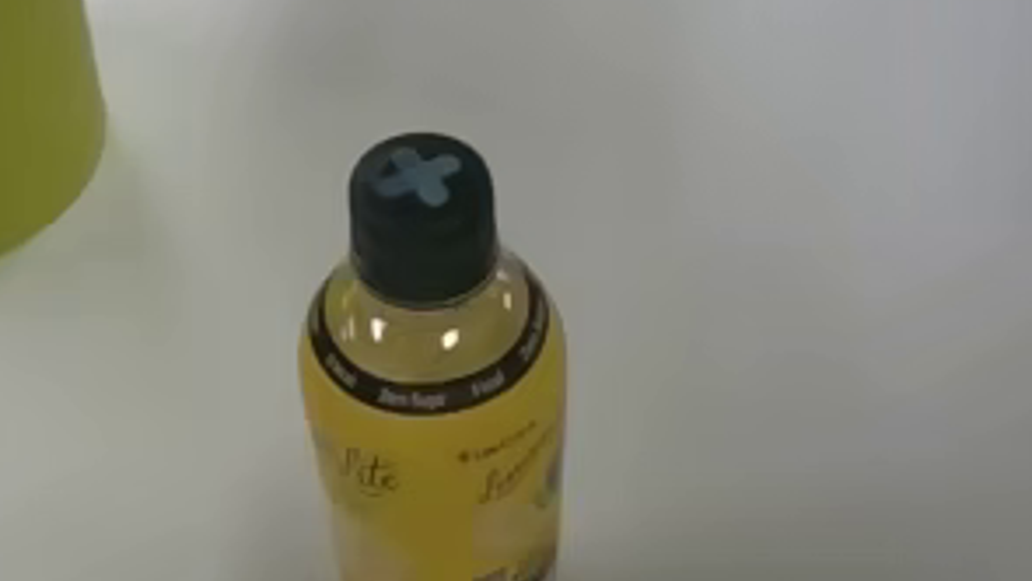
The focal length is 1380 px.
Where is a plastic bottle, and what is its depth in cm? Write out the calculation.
Pixel: (439, 435)
Opposite edges: (309, 428), (564, 428)
Apparent size = 564 − 309 = 255 px
Actual size ≈ 6.0 cm
Depth = focal length × actual size ÷ apparent size = 1380 × 6.0 ÷ 255 = 32.5 cm
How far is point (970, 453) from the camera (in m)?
0.500
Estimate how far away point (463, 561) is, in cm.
34.9
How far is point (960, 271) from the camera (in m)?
0.551
